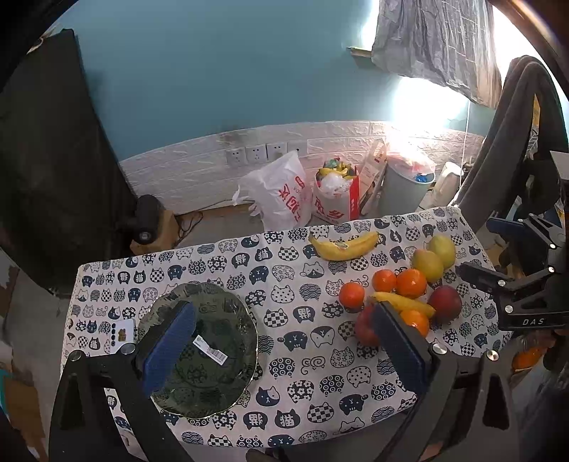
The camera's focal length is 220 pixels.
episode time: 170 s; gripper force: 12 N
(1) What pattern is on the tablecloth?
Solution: It has rows of small black-and-white cartoon cats with varied markings.
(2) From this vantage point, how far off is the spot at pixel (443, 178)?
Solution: 87.4 cm
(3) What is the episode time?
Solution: 170 s
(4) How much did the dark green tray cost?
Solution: I can't tell the tray's price from the photo.
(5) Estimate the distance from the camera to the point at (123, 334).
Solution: 34.8 cm
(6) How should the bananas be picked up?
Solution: Gently, to avoid bruising them.
